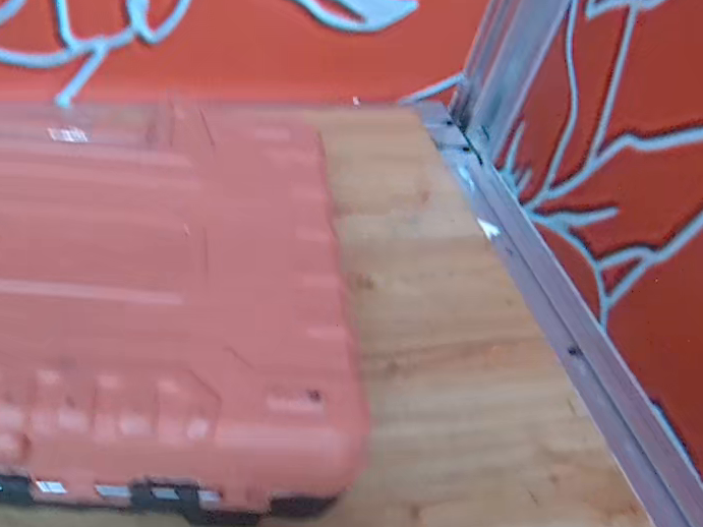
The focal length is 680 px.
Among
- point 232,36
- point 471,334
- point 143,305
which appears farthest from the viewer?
point 232,36

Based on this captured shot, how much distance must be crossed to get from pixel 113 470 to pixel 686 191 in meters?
0.310

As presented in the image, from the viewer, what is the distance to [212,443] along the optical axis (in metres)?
0.219

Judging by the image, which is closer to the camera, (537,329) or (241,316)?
(241,316)

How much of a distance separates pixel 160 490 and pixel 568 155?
332 mm

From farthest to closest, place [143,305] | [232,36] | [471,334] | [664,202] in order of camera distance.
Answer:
[232,36] > [664,202] > [471,334] > [143,305]

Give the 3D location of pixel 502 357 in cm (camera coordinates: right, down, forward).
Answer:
(7.1, 4.6, 36.6)

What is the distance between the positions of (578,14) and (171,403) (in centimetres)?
35.1

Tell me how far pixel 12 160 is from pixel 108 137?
46 millimetres

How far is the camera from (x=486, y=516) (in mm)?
293

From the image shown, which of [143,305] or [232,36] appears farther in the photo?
[232,36]

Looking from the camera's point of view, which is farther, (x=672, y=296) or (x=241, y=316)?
(x=672, y=296)

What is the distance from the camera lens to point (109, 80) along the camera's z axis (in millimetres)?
450

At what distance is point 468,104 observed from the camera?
0.539 metres

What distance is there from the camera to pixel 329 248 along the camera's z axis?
294 millimetres

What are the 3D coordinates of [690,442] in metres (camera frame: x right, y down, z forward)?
(0.161, 0.085, 0.375)

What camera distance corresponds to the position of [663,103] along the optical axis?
1.327 feet

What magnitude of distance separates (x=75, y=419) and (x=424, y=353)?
0.624ft

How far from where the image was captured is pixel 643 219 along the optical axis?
412 mm

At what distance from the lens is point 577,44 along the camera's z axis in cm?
45.8

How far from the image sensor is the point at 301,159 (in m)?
0.337

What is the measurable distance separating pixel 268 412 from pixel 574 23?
32.9cm

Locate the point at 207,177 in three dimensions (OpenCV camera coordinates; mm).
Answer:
(-67, -36, 308)
